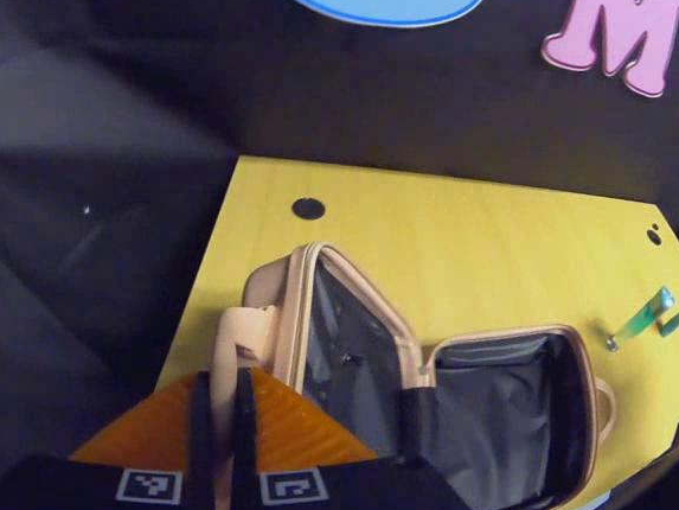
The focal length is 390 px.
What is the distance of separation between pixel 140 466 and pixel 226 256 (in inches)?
15.96

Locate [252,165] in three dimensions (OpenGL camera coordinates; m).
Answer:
(-0.140, 0.167, -0.594)

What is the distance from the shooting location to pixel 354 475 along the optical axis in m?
0.08

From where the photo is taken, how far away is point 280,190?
1.844 ft

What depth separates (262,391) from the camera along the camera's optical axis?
12.9 cm

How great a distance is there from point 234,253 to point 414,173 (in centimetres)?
34.5

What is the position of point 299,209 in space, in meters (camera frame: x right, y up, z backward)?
(-0.058, 0.075, -0.542)

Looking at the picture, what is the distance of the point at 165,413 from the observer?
0.339ft

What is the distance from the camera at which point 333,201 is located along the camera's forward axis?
564 mm

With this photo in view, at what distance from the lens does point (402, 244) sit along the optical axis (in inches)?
20.82

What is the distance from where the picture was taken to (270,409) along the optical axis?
11.8cm

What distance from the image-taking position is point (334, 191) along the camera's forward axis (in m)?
0.58

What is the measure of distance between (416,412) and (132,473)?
0.26 m

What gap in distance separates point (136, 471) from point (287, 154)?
0.57 metres

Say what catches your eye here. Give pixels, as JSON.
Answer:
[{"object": "suitcase", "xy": [416, 359]}]
